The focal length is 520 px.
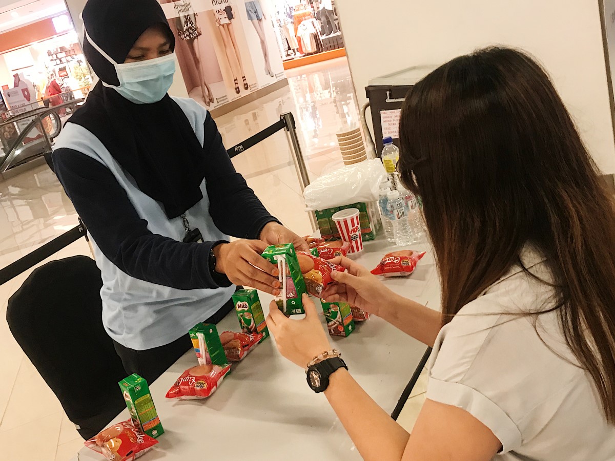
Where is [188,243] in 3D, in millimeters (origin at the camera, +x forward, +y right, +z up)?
(1464, -332, -37)

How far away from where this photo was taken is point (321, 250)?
5.51 feet

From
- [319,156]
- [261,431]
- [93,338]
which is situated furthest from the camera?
[319,156]

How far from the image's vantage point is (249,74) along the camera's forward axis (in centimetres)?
1136

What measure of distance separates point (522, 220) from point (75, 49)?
12.5 m

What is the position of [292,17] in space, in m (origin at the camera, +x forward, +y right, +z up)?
(18.45, -0.51, 7.52)

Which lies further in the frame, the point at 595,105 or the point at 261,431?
the point at 595,105

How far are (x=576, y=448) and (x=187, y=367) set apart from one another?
3.62ft

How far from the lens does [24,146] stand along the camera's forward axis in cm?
1105

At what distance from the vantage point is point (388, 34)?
3707 millimetres

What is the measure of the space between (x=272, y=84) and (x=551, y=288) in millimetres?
12248

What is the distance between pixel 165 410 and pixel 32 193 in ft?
28.7

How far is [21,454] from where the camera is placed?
300cm

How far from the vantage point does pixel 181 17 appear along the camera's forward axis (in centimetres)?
882

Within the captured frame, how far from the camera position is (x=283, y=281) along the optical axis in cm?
132

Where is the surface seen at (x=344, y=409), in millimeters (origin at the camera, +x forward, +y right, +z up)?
(1076, 76, -367)

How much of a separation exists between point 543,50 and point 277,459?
2.92 metres

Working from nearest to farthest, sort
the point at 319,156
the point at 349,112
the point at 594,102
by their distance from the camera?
the point at 594,102 < the point at 319,156 < the point at 349,112

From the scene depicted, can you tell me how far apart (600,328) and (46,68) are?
1310 cm

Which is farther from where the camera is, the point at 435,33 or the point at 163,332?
the point at 435,33

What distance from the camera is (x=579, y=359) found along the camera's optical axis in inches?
32.4

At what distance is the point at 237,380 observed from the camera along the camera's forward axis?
147cm

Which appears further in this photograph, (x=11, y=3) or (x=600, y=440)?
(x=11, y=3)
